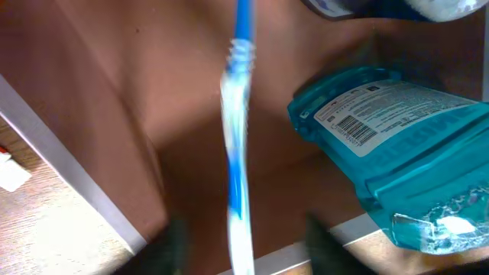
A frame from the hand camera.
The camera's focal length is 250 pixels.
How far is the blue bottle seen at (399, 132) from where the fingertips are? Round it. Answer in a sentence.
Measured from the fingertips, the blue bottle seen at (399, 132) is 3 inches away.
